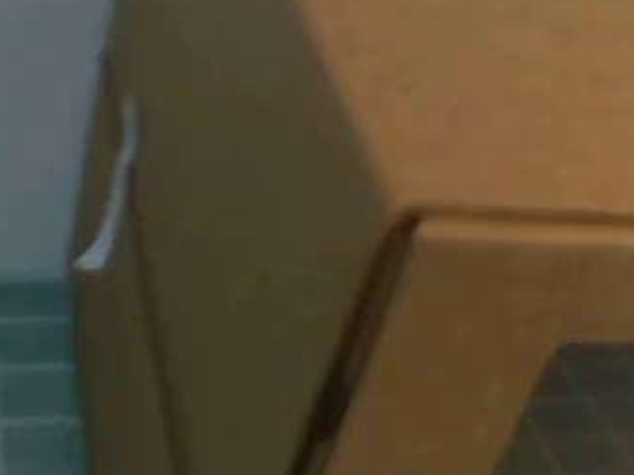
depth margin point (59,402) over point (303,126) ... 29.7 cm
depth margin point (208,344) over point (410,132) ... 9.7 cm
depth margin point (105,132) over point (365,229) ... 33.2 cm
